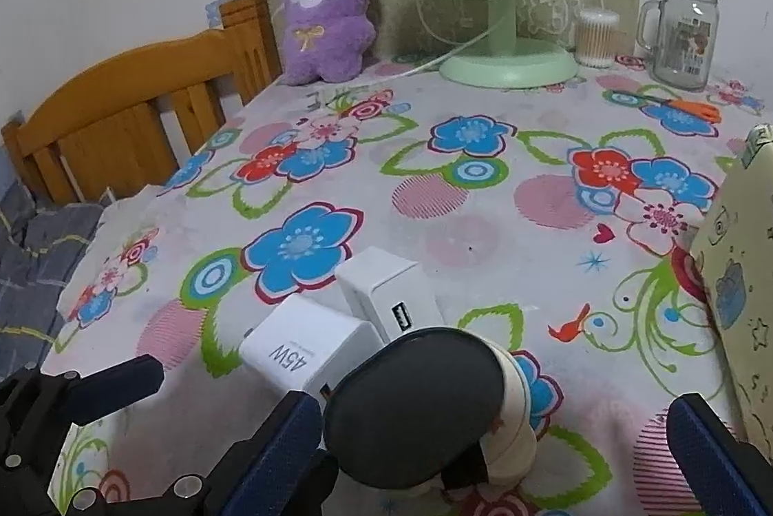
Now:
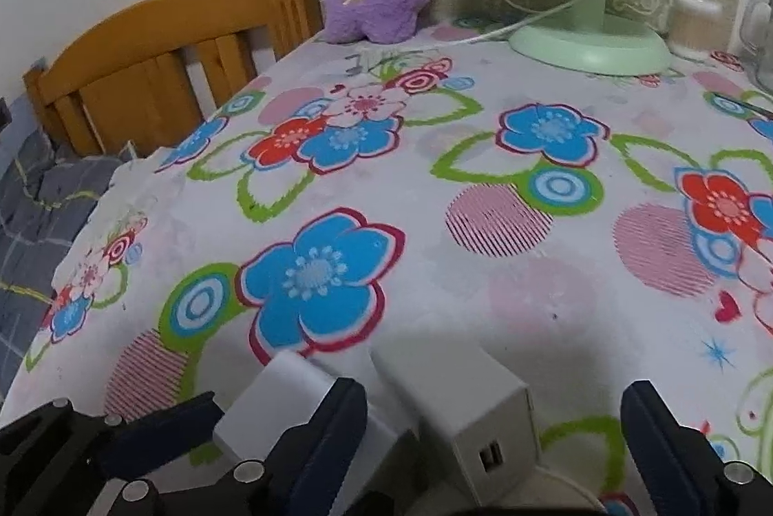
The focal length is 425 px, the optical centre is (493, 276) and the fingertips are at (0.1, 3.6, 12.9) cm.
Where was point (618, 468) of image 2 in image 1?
[519, 333]
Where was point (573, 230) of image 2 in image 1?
[484, 197]
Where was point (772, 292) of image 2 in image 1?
[644, 221]
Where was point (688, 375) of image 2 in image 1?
[571, 276]
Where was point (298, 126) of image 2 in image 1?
[274, 151]
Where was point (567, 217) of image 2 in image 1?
[480, 189]
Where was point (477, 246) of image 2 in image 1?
[415, 214]
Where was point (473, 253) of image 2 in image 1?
[413, 218]
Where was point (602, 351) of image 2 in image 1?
[506, 266]
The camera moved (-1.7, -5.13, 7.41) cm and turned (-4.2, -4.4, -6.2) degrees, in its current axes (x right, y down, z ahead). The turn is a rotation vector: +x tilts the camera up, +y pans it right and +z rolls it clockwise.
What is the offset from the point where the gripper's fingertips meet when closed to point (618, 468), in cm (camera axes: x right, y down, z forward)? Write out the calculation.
In image 1: (519, 333)
Lens distortion: too large to triangulate
Depth by eye: about 13.3 cm
Right of the camera: about 4.4 cm
Down from the camera: about 6.7 cm
Offset = (right, down, depth) - fingertips = (4.4, 6.7, 13.3) - (0.1, 3.6, 12.9) = (4.3, 3.1, 0.4) cm
If I closed now, would that point be between the fingertips? no
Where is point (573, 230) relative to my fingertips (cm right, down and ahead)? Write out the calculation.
In image 1: (484, 197)
Lens distortion: small
With the camera's turn undone = (484, 197) rotated by (4.2, 4.4, 6.2) degrees = (527, 165)
Parallax in y = 165 - 230 = -65 px
Pixels from centre = 165 - 276 = -111 px
Depth = (focal length * move down - pixels from centre * move ahead) / parallax = (425 * (-5.13) - (-111) * 7.41) / (-65) = (-2180.25 - (-822.51)) / (-65) = -1357.74 / (-65) = 20.9 cm
Right of the camera = (x - centre x) * depth / focal length = (573 - 493) * 20.9 / 425 = 3.9 cm
Down from the camera = (y - centre y) * depth / focal length = (230 - 276) * 20.9 / 425 = -2.3 cm
Offset = (right, down, depth) - fingertips = (3.9, -2.3, 20.9) - (0.1, 3.6, 12.9) = (3.8, -5.9, 8.0) cm
If I closed now, would that point be between the fingertips? no
